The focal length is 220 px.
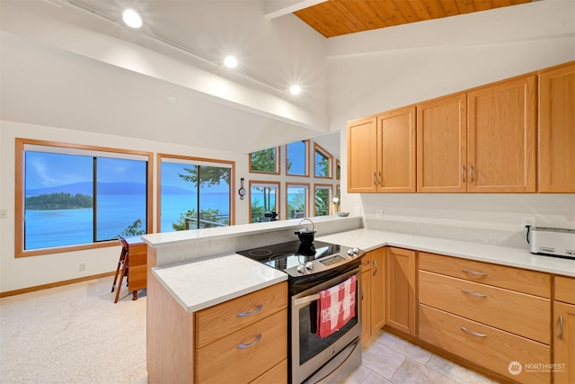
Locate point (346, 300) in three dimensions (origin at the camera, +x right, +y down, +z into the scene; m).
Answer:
(0.43, 0.80, 1.65)

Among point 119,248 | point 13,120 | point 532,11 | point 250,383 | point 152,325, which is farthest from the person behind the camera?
point 119,248

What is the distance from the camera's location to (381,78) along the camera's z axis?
2.91m

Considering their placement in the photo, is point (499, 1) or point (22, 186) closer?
point (499, 1)

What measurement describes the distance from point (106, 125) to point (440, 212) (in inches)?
200

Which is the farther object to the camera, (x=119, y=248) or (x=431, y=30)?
(x=119, y=248)

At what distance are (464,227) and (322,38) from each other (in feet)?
10.5

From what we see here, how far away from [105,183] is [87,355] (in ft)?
9.98

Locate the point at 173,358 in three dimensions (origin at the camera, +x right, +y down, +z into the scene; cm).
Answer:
(-60, 88, 119)

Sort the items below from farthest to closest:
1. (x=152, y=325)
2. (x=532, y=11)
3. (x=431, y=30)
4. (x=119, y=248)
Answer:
1. (x=119, y=248)
2. (x=431, y=30)
3. (x=532, y=11)
4. (x=152, y=325)

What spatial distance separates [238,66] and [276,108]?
25.2 inches

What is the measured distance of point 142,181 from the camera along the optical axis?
4516mm

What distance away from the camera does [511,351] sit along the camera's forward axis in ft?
5.16

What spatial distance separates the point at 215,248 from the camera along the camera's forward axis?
177cm

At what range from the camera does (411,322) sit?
204 centimetres

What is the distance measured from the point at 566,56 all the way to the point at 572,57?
4cm

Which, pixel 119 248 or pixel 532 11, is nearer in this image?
pixel 532 11

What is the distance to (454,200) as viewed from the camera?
7.72 ft

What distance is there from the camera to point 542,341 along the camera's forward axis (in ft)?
4.82

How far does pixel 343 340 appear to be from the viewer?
66.5 inches

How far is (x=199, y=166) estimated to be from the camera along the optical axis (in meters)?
5.45

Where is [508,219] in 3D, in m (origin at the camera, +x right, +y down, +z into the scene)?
(2.01, 0.25, 2.05)

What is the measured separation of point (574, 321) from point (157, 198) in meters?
5.48
